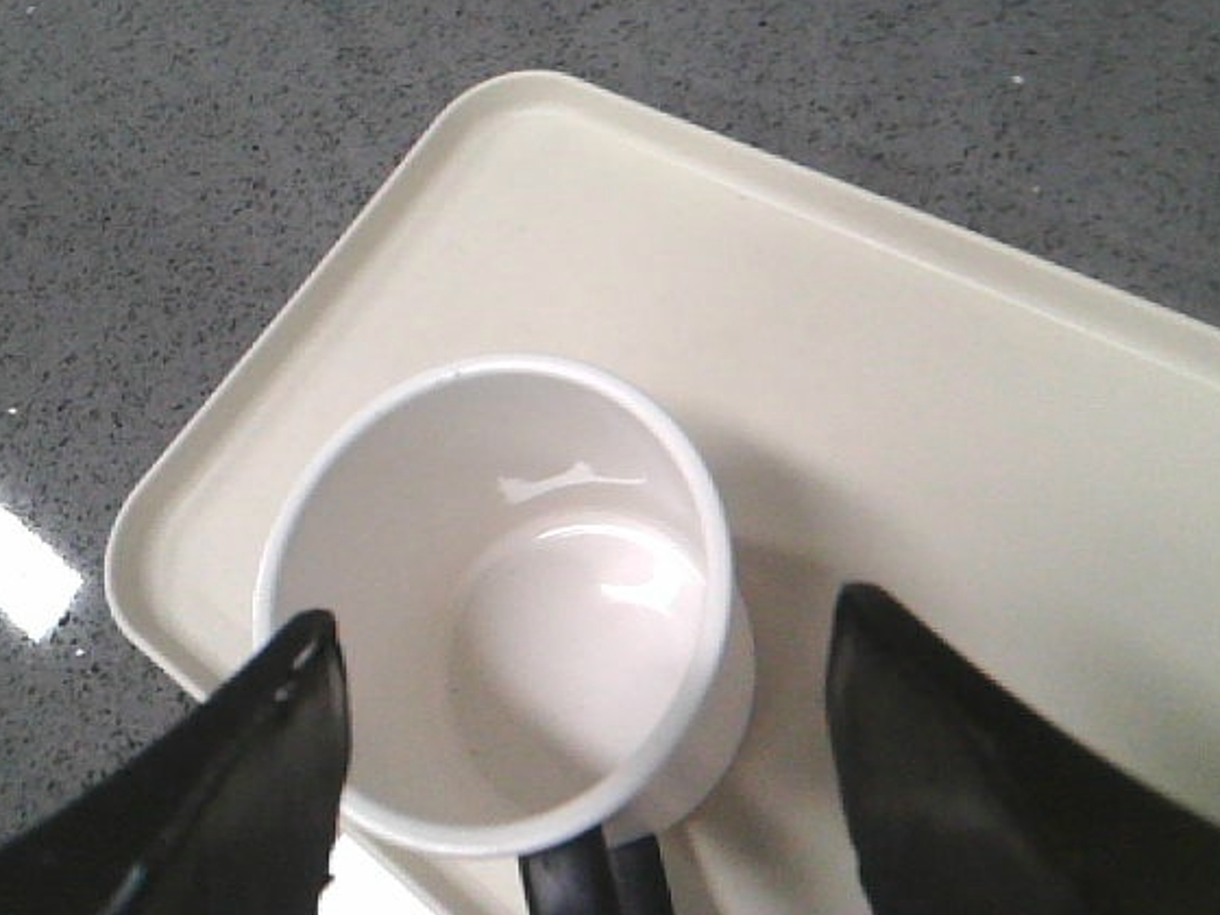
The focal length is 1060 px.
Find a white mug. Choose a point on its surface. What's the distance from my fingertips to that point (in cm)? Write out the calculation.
Where the fingertips would meet: pixel (597, 678), depth ≈ 11.7 cm
White mug: pixel (508, 532), depth ≈ 26.8 cm
Forward = object depth - fingertip depth = 26.8 - 11.7 = 15.1 cm
Right of the fingertips ≈ -2.1 cm
Down from the fingertips ≈ 0.4 cm
Distance = √(forward² + right² + down²) = √(15.1² + (-2.1)² + 0.4²) = 15.3 cm
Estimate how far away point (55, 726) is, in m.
0.31
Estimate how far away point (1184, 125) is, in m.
0.30
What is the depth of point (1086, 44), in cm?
31.8
